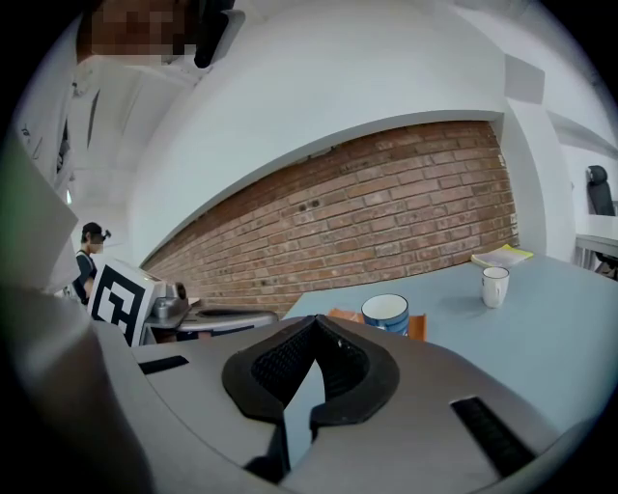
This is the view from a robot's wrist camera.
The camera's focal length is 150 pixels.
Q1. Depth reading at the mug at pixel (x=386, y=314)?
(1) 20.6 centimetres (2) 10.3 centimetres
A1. 1

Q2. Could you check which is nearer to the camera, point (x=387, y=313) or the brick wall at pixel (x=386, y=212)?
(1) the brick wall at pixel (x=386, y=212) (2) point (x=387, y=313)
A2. 2

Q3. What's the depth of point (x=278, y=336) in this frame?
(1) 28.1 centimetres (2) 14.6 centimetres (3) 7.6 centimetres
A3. 3

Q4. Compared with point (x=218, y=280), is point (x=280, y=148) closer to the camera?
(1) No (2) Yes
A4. 2

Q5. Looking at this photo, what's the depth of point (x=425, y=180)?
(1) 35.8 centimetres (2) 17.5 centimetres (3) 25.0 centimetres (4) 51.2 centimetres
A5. 4

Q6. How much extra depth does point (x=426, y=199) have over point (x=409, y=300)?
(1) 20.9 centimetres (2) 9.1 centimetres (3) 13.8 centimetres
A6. 2

